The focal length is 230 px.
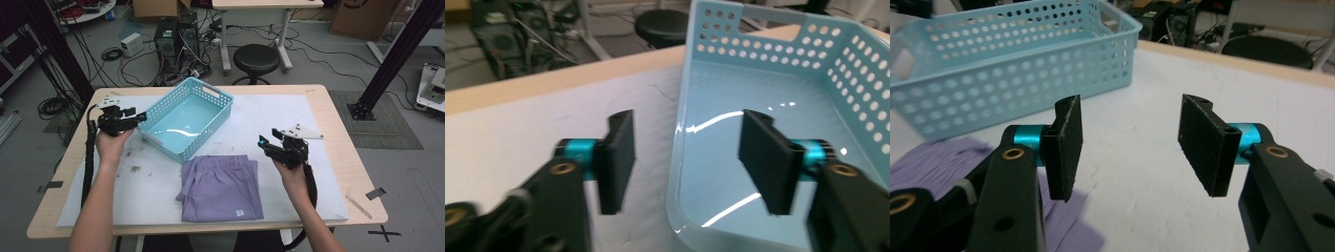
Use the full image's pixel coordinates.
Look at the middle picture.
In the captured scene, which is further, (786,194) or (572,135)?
(572,135)

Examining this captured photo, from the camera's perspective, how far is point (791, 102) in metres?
0.294

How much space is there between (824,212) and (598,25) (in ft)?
7.085

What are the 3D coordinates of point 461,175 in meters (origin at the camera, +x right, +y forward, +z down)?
(-0.166, 0.182, 0.040)

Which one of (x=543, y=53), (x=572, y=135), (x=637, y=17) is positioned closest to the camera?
(x=572, y=135)

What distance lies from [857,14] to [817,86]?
2173 mm

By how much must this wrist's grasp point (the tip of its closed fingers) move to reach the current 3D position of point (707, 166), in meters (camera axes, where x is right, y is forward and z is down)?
(0.027, 0.098, 0.030)

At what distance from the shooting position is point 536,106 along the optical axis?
9.61 inches

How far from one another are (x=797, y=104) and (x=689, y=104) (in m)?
0.143

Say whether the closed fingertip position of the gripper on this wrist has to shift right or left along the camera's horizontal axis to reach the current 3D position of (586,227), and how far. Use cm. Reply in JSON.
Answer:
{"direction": "left", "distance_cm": 2.8}

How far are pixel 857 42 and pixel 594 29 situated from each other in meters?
1.919

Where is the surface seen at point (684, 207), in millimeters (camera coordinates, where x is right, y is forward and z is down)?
(14, 182, 65)

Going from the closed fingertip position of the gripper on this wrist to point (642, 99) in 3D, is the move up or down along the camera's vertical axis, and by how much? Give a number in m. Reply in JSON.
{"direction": "up", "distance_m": 0.039}

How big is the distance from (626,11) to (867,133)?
2.327 metres

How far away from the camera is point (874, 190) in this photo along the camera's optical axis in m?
0.061

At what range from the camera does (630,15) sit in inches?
84.50

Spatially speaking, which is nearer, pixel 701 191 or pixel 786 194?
pixel 786 194

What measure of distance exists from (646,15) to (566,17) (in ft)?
3.726

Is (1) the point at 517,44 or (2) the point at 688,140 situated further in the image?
(1) the point at 517,44

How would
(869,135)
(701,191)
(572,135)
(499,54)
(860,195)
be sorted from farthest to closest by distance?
(499,54) → (869,135) → (572,135) → (701,191) → (860,195)

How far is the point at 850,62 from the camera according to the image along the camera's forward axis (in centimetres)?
28.4

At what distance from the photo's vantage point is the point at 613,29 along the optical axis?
6.221 feet

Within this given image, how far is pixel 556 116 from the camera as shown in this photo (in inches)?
9.34

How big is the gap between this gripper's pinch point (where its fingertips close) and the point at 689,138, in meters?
0.121

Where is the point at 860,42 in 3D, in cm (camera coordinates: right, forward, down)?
(23.3, 27.2, -10.0)

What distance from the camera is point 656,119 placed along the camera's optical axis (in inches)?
9.81

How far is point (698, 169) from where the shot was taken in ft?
0.684
